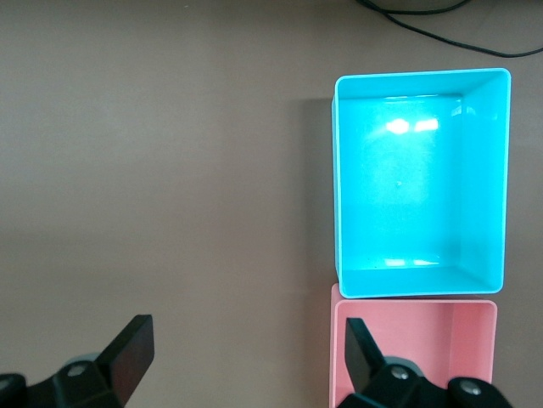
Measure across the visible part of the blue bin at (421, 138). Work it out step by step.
Physical span ≈ 32.1 cm
Opposite edges: (420, 72), (426, 294)
Apparent span = sqrt((426 - 420)^2 + (294 - 72)^2) = 222 px
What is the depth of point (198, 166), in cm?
57.2
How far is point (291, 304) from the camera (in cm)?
59.4
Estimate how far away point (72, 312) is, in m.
0.607
